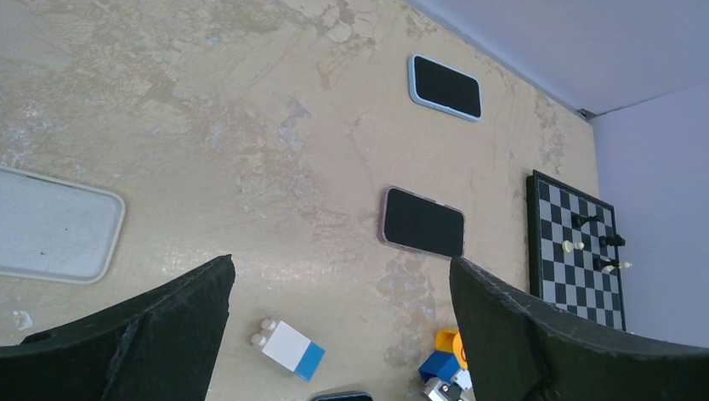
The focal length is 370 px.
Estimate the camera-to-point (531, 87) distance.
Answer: Around 29.0 inches.
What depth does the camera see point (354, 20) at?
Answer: Close to 19.7 inches.
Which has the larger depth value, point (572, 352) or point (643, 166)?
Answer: Farther: point (643, 166)
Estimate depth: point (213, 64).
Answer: 15.0 inches or so.
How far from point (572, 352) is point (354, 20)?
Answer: 20.3 inches or so.
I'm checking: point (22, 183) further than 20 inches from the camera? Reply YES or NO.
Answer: NO
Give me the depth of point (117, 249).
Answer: Its depth is about 12.0 inches.
